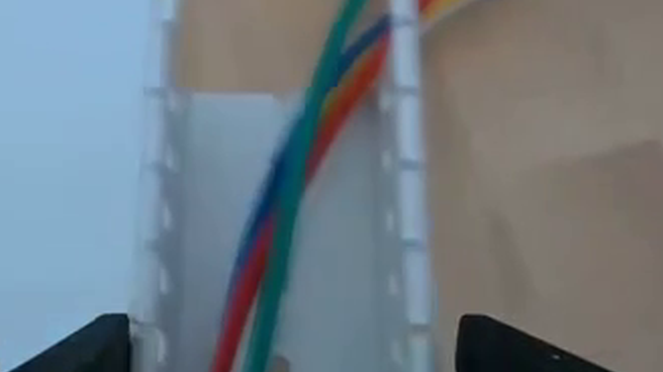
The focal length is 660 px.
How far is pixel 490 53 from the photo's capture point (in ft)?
0.594

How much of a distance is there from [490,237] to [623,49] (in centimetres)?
6.4

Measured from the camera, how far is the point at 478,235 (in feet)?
0.538

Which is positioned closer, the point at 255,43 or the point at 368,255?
the point at 368,255

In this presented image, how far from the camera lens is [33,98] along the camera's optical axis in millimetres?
166

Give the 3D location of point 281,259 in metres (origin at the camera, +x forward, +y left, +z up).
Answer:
(0.148, 0.012, -0.017)

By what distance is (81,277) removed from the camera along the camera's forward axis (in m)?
0.151

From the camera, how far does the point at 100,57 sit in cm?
17.1

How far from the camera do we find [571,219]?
6.56 inches

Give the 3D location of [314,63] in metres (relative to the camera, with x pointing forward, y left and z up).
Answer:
(0.177, 0.005, 0.032)

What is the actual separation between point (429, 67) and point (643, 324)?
3.17 inches

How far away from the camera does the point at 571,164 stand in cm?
17.2

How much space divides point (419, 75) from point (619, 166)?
0.054 m

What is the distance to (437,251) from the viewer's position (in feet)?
0.530

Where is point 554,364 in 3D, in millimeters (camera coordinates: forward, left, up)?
(88, -29, -23)

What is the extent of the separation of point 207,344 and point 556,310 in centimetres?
8.2

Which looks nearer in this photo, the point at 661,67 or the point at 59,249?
the point at 59,249

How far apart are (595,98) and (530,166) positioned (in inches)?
1.02

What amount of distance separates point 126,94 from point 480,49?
3.69 inches

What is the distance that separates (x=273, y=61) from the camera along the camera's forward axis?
177mm
